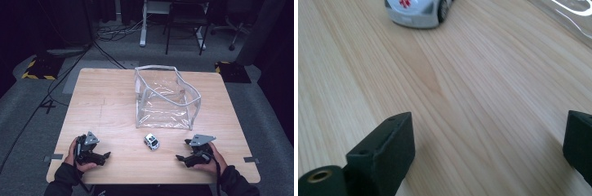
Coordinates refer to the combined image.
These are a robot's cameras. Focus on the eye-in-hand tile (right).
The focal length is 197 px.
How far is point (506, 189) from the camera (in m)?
0.095
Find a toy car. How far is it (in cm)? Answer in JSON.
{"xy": [416, 11], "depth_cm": 13.5}
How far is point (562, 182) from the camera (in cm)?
9.6
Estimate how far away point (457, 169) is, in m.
0.099
